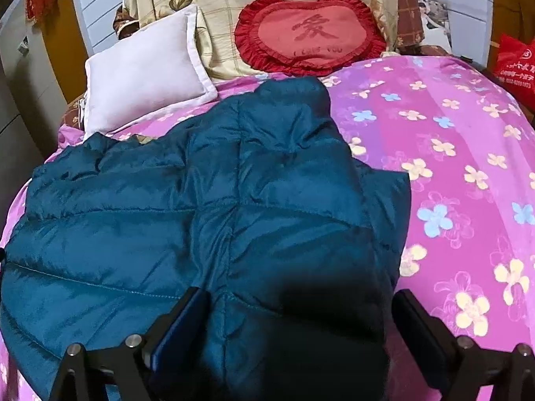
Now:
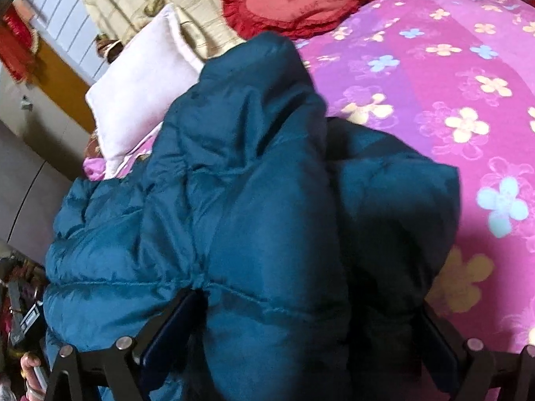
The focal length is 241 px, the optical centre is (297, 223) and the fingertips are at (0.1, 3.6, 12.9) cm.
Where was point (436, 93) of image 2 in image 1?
[399, 145]
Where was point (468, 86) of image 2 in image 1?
[424, 145]
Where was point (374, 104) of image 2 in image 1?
[353, 144]
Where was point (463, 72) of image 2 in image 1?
[422, 134]
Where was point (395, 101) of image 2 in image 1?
[368, 145]
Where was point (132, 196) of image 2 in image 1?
[169, 153]
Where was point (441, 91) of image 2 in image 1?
[403, 144]
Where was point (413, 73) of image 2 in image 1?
[385, 128]
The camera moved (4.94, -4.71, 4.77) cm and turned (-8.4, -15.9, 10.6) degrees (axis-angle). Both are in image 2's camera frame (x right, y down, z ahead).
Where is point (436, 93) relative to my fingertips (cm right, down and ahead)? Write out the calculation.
In image 1: (399, 145)
Lens distortion: too large to triangulate
Depth by eye ≈ 16.5 cm
Right of the camera ≈ 12.4 cm
Down from the camera ≈ -11.6 cm
From the fingertips = (right, down, depth) − fingertips = (12.4, -11.6, 16.5) − (0.1, 3.6, 12.9) = (12.3, -15.2, 3.6) cm
If I closed now, would that point be between the fingertips? no
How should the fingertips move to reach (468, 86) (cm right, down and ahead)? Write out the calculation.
In image 1: (424, 145)
Lens distortion: too large to triangulate
Depth by eye ≈ 15.2 cm
Right of the camera ≈ 15.7 cm
Down from the camera ≈ -12.5 cm
From the fingertips = (right, down, depth) − fingertips = (15.7, -12.5, 15.2) − (0.1, 3.6, 12.9) = (15.6, -16.1, 2.3) cm
If I closed now, would that point be between the fingertips? no
